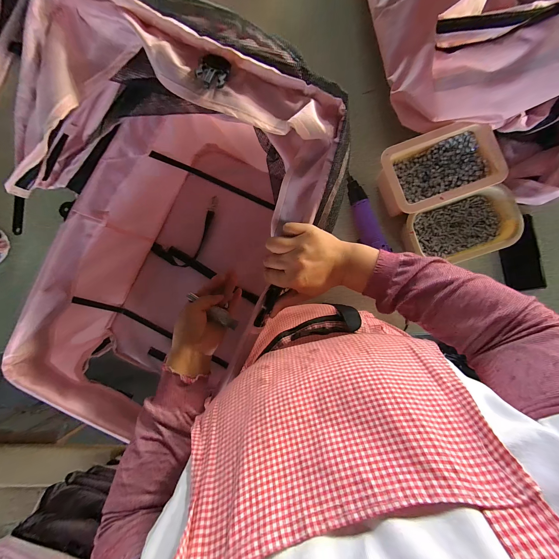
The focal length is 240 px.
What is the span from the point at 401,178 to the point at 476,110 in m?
0.15

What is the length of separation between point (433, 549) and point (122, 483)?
0.32 meters

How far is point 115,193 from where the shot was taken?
0.41 meters

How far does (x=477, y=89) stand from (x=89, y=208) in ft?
2.24

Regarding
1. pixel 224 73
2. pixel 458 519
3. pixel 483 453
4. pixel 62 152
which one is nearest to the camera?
pixel 458 519

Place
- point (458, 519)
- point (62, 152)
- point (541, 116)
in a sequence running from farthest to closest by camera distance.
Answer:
point (541, 116) > point (62, 152) > point (458, 519)

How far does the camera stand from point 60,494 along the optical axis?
54.1 centimetres

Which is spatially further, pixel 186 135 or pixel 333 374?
pixel 186 135

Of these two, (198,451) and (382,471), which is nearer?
(382,471)

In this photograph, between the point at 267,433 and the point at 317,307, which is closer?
the point at 267,433

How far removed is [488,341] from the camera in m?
0.25

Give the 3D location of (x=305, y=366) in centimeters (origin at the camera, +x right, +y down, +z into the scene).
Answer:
(2.6, 8.6, 23.6)

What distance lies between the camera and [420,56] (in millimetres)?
491

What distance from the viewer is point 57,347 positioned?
42.2 cm

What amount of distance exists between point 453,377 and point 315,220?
221mm

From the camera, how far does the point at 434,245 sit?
19.33 inches

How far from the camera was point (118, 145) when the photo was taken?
14.53 inches

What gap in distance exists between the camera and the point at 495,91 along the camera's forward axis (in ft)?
1.33

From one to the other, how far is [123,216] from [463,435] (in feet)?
1.86

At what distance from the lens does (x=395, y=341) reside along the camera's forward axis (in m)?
0.25

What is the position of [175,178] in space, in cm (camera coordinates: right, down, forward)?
(-23.6, -23.1, 54.4)

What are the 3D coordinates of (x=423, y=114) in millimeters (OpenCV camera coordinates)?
(288, -330, 479)

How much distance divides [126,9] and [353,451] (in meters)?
0.45
